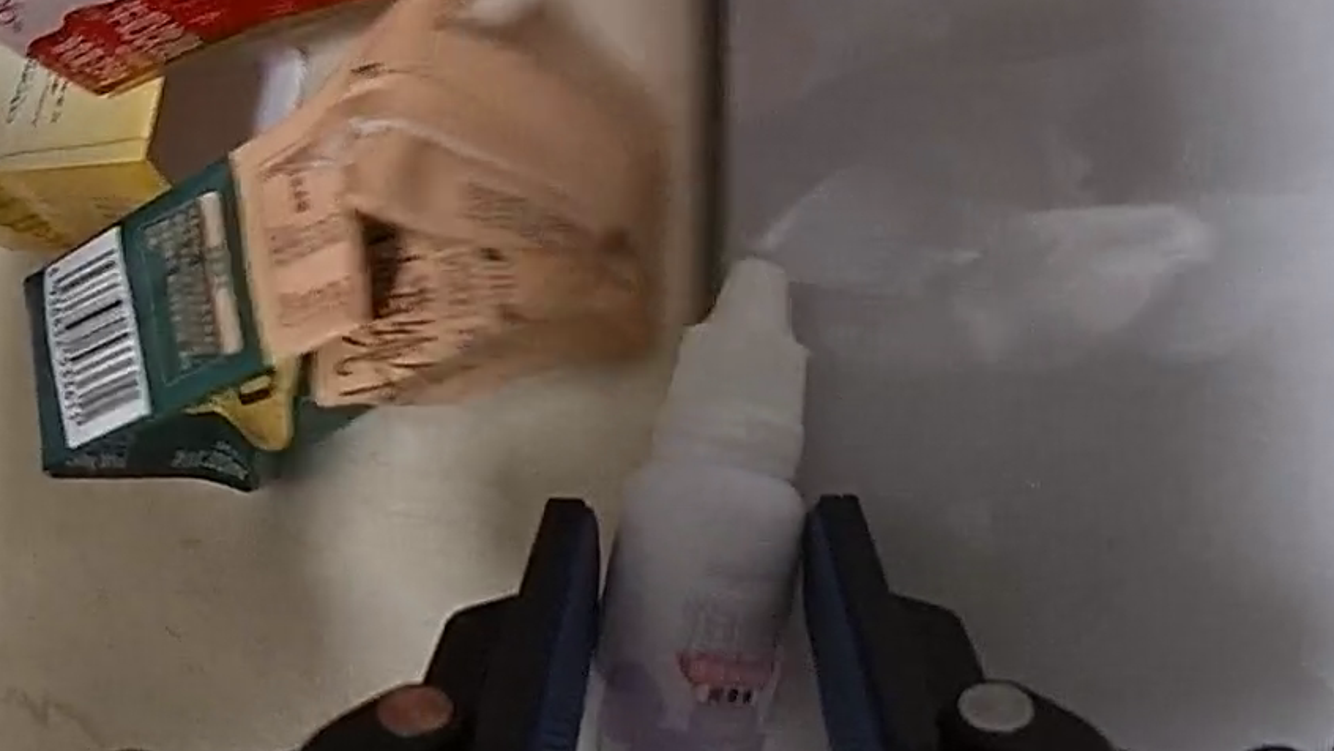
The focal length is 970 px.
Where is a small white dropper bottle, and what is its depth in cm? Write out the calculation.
Location: (705, 609)
Edge pixels: (617, 522), (797, 551)
Apparent span = √((797 − 617)² + (551 − 522)²) = 182 px
Actual span ≈ 2.2 cm
Distance from the camera = focal length × actual span / apparent span = 970 × 2.2 / 182 = 11.7 cm
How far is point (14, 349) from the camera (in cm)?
24.2
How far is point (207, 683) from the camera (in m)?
0.178
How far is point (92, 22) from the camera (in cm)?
13.4
